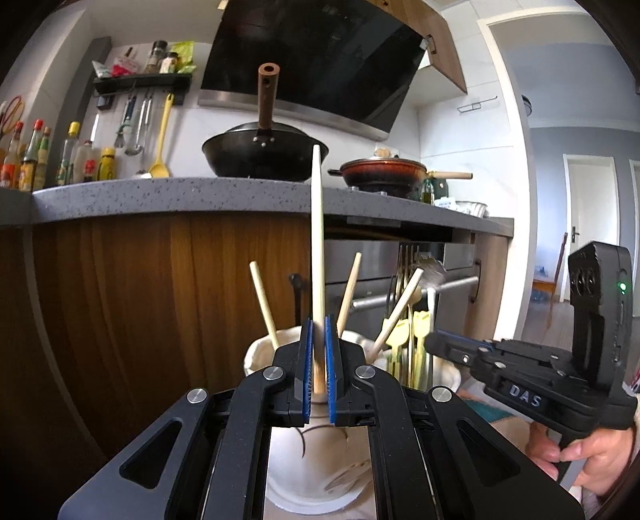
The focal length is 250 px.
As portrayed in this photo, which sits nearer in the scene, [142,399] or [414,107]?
[142,399]

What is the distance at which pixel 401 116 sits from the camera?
1219mm

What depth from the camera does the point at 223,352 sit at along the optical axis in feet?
1.135

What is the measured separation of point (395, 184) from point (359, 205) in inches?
17.38

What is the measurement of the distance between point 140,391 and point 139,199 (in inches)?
11.63

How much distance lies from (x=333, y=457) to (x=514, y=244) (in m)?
1.207

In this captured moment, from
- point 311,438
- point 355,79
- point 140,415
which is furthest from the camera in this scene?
point 355,79

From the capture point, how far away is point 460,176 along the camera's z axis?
81.2 cm

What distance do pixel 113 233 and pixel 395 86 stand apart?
120.2 centimetres

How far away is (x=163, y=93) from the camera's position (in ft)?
1.932

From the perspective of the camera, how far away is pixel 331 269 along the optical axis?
423 mm

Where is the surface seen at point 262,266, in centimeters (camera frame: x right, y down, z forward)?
(-8.6, 0.3, 36.0)

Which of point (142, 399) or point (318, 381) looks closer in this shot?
point (318, 381)

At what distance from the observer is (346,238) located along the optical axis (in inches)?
17.40

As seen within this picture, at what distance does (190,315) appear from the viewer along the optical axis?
1.028ft

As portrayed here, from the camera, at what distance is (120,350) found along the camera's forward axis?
25.8cm

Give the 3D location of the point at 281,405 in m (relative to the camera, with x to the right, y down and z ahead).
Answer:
(-0.012, 0.044, 0.067)

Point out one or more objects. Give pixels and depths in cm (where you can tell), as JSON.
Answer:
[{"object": "cream ceramic holder", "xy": [260, 352]}, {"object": "wooden cabinet", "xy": [140, 280], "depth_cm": 27.0}]
